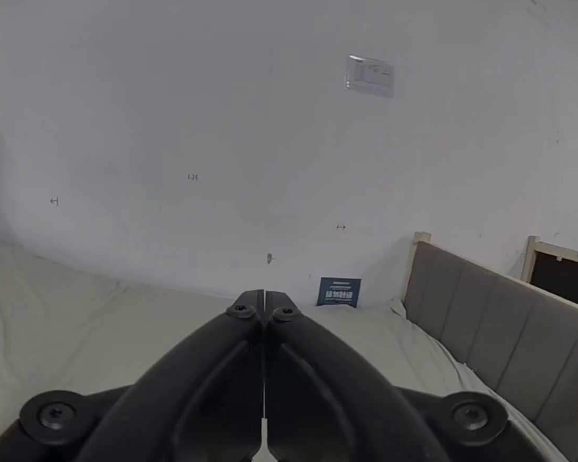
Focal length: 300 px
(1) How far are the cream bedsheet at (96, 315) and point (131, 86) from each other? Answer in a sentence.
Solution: distance from the cream bedsheet at (96, 315) to point (131, 86) is roughly 889 millimetres
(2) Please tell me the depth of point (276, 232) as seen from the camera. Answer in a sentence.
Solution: The depth of point (276, 232) is 1191 millimetres.
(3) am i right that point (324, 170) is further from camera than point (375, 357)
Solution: yes
